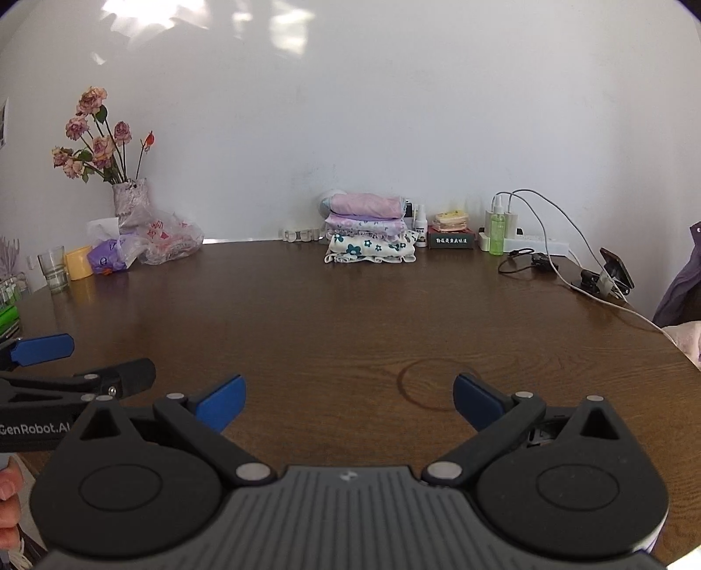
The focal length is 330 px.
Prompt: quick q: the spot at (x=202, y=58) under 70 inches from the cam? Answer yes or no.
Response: yes

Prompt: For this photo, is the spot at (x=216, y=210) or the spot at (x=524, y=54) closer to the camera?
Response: spot at (x=524, y=54)

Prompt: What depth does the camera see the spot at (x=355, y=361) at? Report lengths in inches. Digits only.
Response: 12.3

